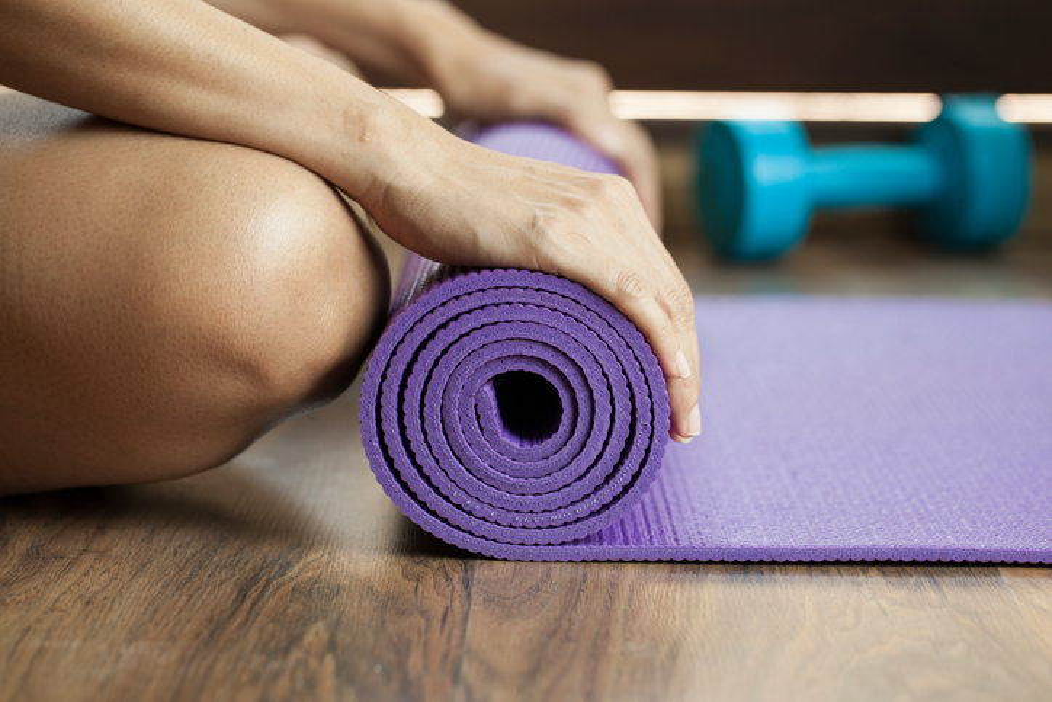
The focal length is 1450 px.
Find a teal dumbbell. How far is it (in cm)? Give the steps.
Position in the image: (916, 178)
Opposite edges: (698, 189), (1029, 169)
Span in the image = √((1029 − 698)² + (189 − 169)²) = 332 px
True span ≈ 18.0 cm
Depth = focal length × true span ÷ span in the image = 1450 × 18.0 ÷ 332 = 78.6 cm
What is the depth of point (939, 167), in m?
0.809
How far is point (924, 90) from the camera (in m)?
0.897
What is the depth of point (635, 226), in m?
0.395
